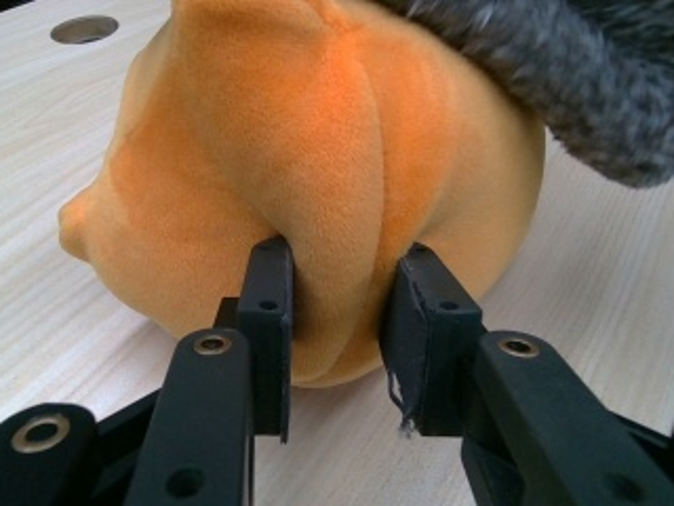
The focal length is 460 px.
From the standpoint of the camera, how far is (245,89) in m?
0.095

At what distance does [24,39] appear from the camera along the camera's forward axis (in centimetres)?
31.7

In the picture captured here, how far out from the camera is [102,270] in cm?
12.1

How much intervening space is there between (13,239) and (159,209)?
132mm

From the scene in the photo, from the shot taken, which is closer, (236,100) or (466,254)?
(236,100)

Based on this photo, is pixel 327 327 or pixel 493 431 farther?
pixel 327 327

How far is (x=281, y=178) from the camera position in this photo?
8.5 centimetres

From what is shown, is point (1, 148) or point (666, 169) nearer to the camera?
point (666, 169)

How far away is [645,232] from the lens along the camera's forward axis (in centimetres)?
21.2

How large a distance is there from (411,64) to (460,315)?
0.200 feet

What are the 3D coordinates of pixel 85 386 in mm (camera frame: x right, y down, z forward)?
(-86, 46, 150)

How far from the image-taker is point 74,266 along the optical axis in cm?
18.3

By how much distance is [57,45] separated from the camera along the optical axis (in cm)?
31.1

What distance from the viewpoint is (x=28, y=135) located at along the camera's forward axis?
0.240 meters

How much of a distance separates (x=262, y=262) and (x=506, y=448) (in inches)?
2.03

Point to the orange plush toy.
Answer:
(316, 148)

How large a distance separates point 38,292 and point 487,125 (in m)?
0.173

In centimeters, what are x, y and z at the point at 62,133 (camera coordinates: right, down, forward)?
(-15.4, -6.7, 24.2)
